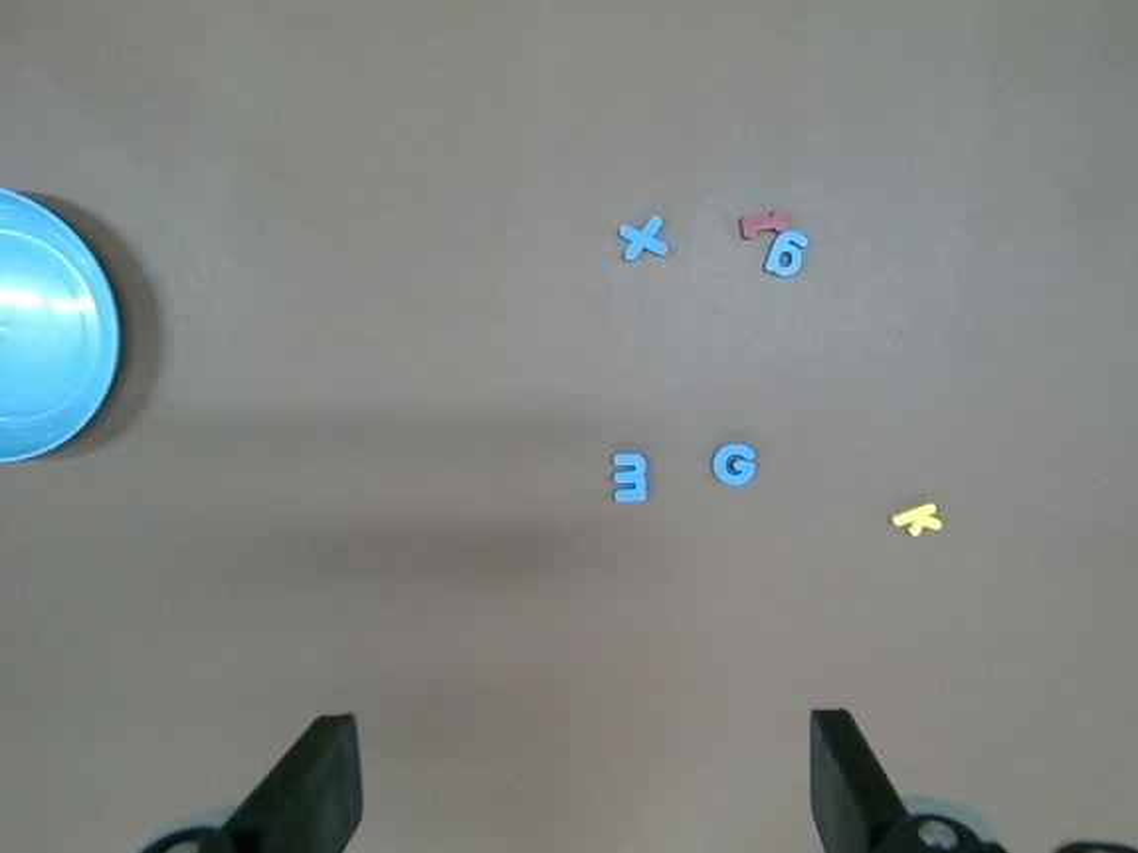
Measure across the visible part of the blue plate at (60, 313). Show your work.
True span ~ 16.4 cm
Edges: (59, 220), (59, 446)
Span in pixels = 446 - 220 = 226 px
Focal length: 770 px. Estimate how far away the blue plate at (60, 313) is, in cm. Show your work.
Depth = focal length * true span / span in pixels = 770 * 16.4 / 226 = 55.9 cm
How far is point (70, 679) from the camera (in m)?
0.620
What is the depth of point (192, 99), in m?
0.556
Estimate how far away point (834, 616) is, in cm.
60.8
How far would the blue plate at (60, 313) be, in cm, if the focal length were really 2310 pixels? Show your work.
Depth = focal length * true span / span in pixels = 2310 * 16.4 / 226 = 167.6 cm
